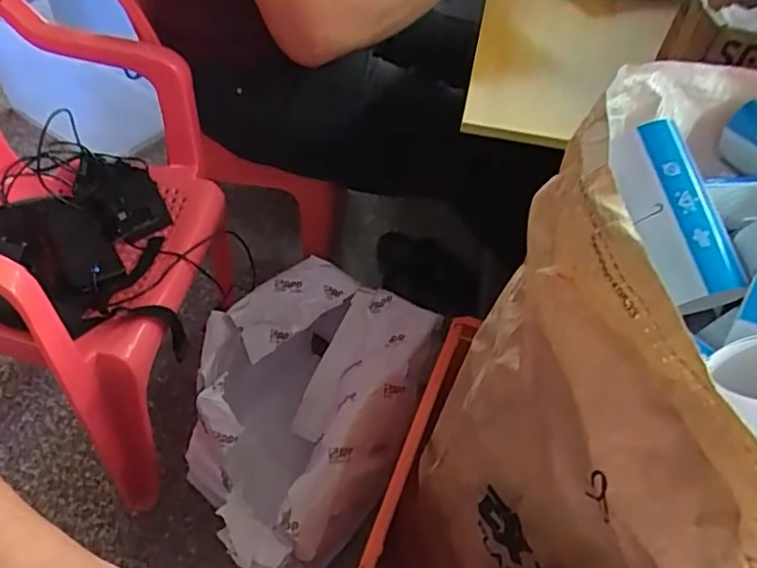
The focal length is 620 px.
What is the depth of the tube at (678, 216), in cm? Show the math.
Opposite edges: (635, 127), (720, 307)
Real size ≈ 12.6 cm
Size in the image = √((720 − 635)² + (307 − 127)²) = 199 px
Distance = focal length × real size / size in the image = 620 × 12.6 / 199 = 39.3 cm
